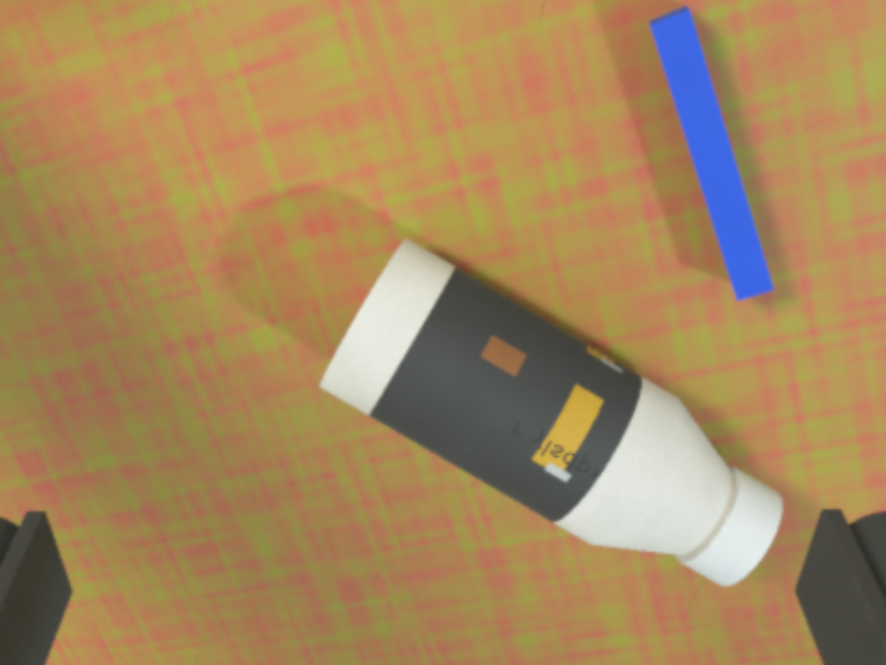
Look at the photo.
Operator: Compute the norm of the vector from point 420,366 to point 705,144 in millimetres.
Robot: 87 mm
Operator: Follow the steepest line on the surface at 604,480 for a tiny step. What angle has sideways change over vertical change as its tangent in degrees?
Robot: 79 degrees
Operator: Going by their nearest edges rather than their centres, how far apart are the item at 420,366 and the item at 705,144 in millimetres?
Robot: 30 mm
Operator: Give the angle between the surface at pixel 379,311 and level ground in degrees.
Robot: 31 degrees
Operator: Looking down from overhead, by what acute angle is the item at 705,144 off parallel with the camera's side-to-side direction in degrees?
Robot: 67 degrees
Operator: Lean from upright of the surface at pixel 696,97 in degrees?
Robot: 90 degrees
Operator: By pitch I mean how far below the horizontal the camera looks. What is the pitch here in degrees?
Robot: 66 degrees
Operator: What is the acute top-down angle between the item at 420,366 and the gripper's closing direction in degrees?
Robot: 29 degrees
